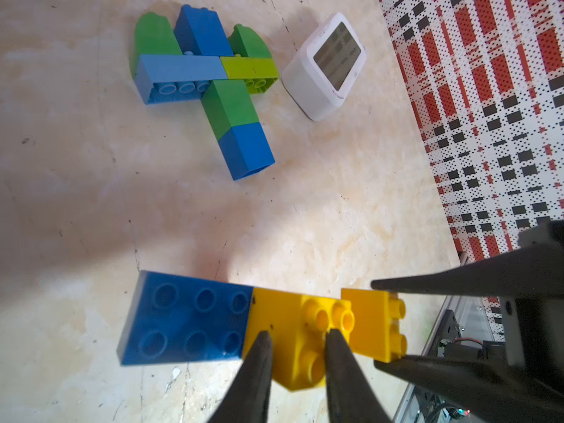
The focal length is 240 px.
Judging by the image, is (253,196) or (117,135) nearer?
(117,135)

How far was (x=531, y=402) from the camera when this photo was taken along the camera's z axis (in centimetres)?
8.6

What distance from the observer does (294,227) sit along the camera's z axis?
0.887ft

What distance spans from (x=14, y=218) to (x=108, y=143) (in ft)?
0.215

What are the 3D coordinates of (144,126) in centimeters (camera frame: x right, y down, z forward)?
(-10.9, -6.4, 19.7)

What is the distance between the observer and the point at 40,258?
0.499 feet

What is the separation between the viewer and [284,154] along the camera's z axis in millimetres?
279

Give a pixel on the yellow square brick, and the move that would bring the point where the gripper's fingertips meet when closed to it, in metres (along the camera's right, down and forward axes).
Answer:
[292,330], offset (-0.002, -0.006, -0.003)

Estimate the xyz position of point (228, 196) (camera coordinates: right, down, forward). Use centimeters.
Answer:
(-5.0, -1.3, 22.9)

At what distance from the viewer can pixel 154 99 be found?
0.200 metres

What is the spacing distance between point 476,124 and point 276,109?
1.610ft

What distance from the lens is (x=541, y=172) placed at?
0.447 m

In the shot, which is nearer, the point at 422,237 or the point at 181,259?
the point at 181,259

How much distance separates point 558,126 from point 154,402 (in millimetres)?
708

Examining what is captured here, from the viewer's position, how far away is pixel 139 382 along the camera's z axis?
16.9 cm

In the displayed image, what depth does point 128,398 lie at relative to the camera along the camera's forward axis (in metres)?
0.165

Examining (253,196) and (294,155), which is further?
(294,155)

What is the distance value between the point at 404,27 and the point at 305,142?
478 mm
